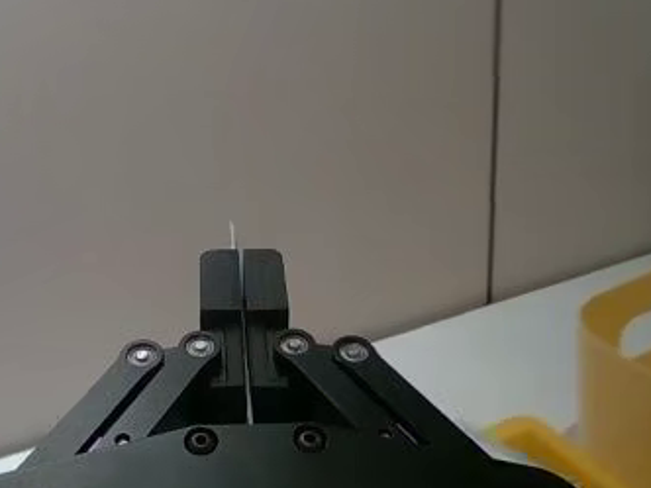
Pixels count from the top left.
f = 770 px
The distance between the camera and the spot at pixel [506, 341] comes out to 693 millimeters.
The distance between the camera and the spot at pixel [279, 383] comes out to 152 millimeters.
The distance between the camera and the spot at pixel [475, 383] comes out to 638 millimeters.
The distance between the camera and the spot at pixel [559, 130] comes out to 700 millimeters.
The distance between the camera and the spot at pixel [546, 216] comes out to 742 millimeters.
The distance between the camera and the spot at pixel [120, 273] comes out to 525 millimeters.
In this image, the depth of the spot at pixel [628, 247] is roughly 810 millimeters.
The direct distance between the spot at pixel [546, 216] and the spot at pixel [120, 273] works out to 407 millimeters.
